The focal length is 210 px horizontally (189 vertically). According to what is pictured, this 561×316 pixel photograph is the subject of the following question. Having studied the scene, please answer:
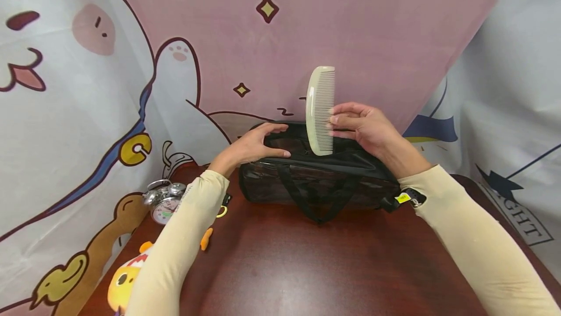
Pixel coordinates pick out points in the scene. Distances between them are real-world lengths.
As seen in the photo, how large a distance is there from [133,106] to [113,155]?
0.439ft

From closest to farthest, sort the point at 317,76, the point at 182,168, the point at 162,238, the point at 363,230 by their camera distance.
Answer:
the point at 162,238 → the point at 317,76 → the point at 363,230 → the point at 182,168

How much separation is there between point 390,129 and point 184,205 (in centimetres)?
38.0

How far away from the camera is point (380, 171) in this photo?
403mm

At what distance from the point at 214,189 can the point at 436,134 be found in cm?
57.4

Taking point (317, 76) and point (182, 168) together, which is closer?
point (317, 76)

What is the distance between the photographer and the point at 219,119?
585 millimetres

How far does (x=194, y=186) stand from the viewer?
1.199ft

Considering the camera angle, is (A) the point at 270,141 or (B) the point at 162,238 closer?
(B) the point at 162,238

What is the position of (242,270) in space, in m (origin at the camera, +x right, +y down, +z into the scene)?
(-0.076, 0.292, 0.487)

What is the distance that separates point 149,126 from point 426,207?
0.646 meters

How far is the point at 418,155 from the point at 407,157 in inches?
0.63

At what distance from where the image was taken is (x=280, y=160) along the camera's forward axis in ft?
1.402

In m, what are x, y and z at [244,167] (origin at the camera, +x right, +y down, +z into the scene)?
(-0.069, 0.022, 0.471)

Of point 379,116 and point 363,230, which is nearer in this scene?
point 379,116

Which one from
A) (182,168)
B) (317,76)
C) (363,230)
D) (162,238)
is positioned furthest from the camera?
(182,168)

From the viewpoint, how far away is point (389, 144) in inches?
13.87

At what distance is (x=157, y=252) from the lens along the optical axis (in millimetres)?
328

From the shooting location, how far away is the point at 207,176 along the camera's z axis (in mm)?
378

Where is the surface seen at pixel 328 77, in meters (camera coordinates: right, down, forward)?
(0.104, -0.176, 0.401)

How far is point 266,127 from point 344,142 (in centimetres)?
17.9

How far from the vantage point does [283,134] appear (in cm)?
58.1

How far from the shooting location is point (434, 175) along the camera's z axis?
0.320 meters
